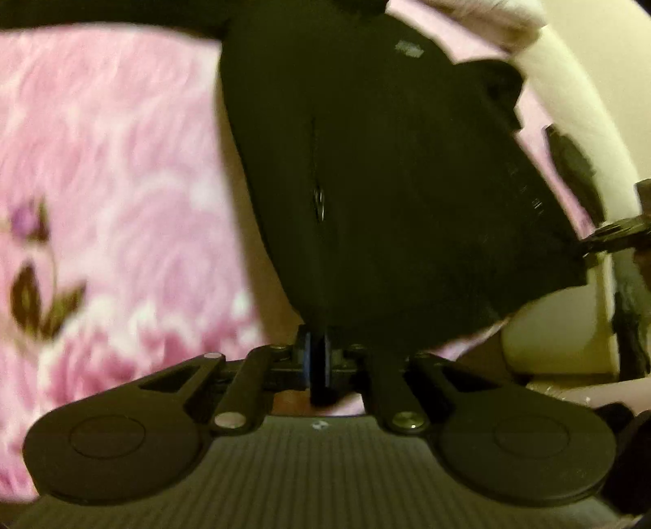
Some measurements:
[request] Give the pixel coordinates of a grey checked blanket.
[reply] Not in this picture.
